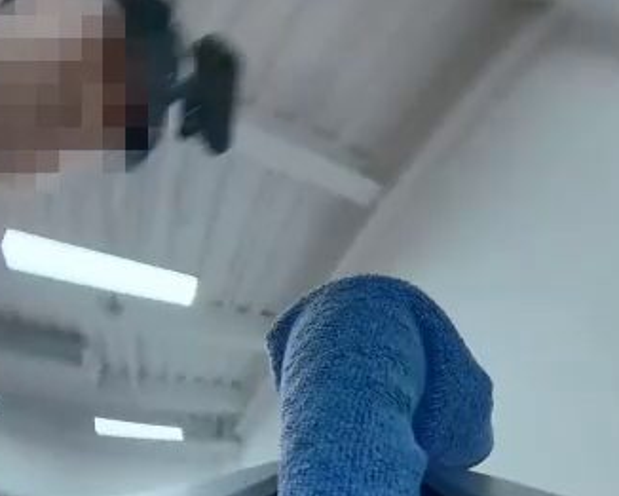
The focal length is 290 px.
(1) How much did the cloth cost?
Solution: Can't tell from the photo.
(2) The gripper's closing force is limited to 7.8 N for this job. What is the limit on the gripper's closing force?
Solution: The closing force is limited to 7.8 N.
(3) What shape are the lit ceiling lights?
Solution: They are long, narrow rectangles.
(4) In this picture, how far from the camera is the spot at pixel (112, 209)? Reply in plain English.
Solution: It's 6.1 feet away.
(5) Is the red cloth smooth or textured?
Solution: It's textured, but blue, not red.
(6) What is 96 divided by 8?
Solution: 96 divided by 8 is 12.
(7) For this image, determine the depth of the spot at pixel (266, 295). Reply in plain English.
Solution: That's 8.5 feet.
